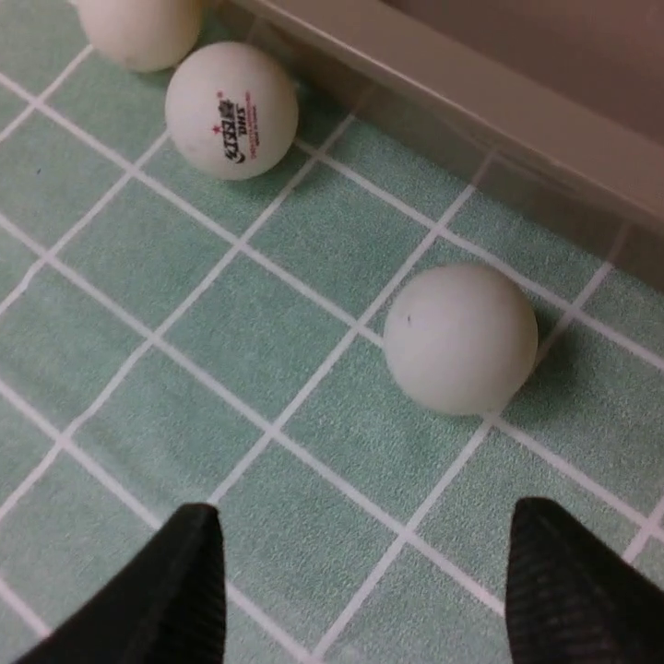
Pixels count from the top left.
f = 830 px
Measured from the camera, the closer of the logo ball at (230,109) and the plain ball at (460,337) is the plain ball.
To fit around the plain ball at (460,337), the fingers should spread 3.9 centimetres.
